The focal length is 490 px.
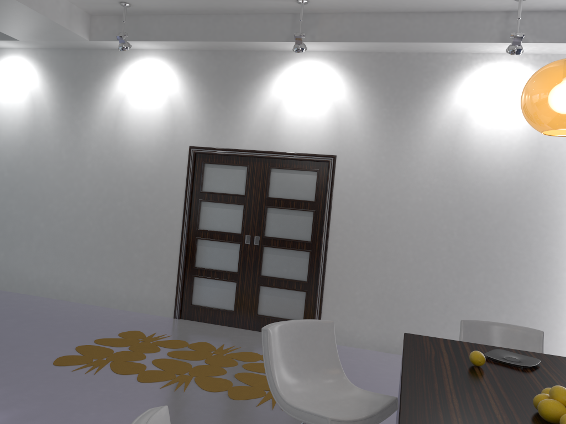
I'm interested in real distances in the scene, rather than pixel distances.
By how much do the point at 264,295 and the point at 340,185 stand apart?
152 centimetres

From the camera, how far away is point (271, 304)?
5572 mm

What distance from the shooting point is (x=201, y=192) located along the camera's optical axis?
5787mm

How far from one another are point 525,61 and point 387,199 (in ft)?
6.36

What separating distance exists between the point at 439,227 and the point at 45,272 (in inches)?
192

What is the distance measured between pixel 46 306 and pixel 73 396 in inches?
110

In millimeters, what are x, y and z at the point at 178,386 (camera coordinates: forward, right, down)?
(3735, -794, 1329)

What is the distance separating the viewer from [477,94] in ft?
16.5

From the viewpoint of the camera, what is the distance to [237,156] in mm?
5686

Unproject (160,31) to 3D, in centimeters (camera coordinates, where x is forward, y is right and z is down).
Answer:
(561, -140, -206)

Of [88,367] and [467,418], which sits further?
[88,367]

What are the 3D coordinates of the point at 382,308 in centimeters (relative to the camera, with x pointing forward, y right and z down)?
(522, 106, 103)

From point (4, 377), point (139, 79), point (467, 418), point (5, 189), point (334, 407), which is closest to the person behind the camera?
point (467, 418)

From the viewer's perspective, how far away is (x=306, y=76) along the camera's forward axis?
548cm

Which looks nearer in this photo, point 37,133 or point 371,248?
point 371,248

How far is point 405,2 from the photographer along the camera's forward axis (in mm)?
4690

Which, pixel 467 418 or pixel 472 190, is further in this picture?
pixel 472 190

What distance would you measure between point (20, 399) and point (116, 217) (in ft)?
10.0

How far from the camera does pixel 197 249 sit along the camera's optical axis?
5816 mm

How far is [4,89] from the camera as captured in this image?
651 cm

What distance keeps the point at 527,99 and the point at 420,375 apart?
1243 millimetres

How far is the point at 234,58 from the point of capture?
5697mm

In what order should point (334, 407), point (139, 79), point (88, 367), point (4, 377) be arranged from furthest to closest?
point (139, 79)
point (88, 367)
point (4, 377)
point (334, 407)
